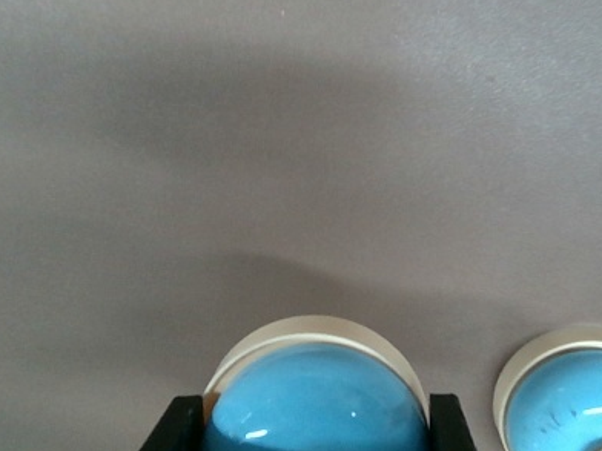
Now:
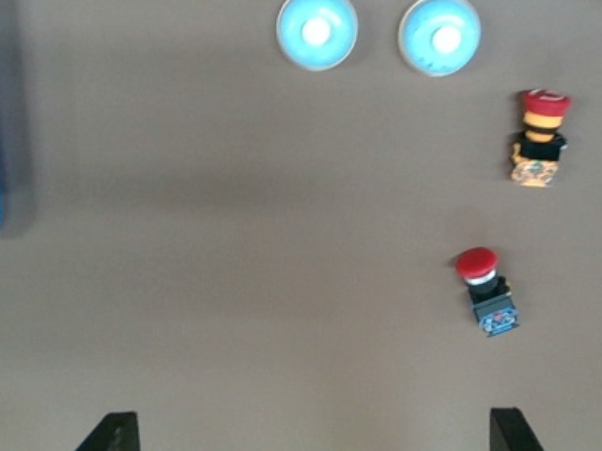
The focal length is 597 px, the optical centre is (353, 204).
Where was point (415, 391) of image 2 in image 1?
out of view
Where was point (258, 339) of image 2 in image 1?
out of view
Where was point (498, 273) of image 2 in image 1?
out of view
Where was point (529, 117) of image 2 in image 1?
out of view
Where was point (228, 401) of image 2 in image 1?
out of view
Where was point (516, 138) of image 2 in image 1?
out of view
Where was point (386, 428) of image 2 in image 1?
out of view
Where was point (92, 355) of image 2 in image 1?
out of view
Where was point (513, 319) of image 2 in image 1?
out of view
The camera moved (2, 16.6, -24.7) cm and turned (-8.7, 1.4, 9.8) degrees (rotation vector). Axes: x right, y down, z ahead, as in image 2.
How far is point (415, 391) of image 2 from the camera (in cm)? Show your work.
Same point in image 1: out of view, so can't triangulate
Depth ≈ 60.5 cm
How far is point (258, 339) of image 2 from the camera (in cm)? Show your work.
Same point in image 1: out of view, so can't triangulate
Depth ≈ 58.2 cm
